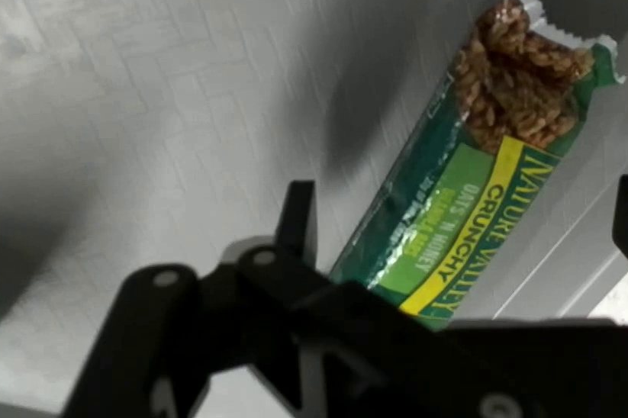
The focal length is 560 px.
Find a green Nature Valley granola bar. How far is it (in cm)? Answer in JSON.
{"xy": [497, 129], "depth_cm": 15.4}
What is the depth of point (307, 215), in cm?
13.3
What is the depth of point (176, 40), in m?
0.153
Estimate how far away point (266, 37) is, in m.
0.157
